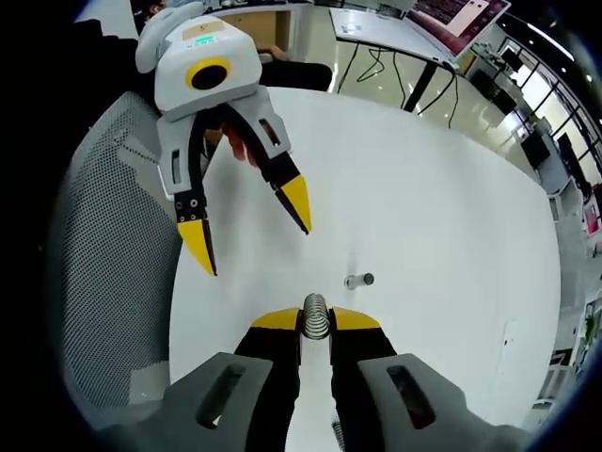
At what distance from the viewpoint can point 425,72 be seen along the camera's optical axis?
0.428 m

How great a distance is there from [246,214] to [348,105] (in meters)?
0.283

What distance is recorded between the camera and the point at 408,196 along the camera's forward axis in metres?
0.274

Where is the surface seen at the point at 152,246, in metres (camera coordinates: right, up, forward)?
(-0.207, -0.030, 0.205)

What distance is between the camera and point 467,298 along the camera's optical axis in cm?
22.3

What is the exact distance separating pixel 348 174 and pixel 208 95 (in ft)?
0.715

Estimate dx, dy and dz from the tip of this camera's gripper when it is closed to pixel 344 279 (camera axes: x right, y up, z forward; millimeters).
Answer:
(39, -4, 101)

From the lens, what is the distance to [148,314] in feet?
0.600

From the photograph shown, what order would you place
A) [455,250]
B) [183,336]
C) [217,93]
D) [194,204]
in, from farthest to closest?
[455,250]
[183,336]
[194,204]
[217,93]

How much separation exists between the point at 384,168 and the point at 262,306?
0.856 feet

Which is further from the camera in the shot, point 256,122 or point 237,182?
point 237,182

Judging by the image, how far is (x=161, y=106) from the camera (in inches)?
3.27

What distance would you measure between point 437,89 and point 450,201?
2.529 metres

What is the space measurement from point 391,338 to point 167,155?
29.6 centimetres

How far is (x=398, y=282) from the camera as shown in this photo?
0.750ft

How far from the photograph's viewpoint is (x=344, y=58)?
1.659 meters

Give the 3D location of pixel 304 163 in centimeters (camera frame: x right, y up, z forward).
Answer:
(-0.6, 8.7, 28.0)

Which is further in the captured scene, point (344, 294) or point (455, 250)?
point (455, 250)

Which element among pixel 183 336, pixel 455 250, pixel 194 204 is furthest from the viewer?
pixel 455 250

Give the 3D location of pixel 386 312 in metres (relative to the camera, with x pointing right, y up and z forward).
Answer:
(0.095, -0.108, 0.214)

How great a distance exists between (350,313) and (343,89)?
171.3 centimetres

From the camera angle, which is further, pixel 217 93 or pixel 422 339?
pixel 422 339

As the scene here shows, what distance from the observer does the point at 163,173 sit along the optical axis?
0.381 feet

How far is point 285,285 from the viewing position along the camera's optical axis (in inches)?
8.64

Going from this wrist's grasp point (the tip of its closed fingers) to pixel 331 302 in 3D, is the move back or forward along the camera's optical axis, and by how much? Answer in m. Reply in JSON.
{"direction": "forward", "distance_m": 0.090}

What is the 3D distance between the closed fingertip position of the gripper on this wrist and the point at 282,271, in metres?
0.106

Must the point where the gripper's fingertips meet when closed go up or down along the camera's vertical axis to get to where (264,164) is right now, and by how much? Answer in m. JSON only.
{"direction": "up", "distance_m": 0.108}
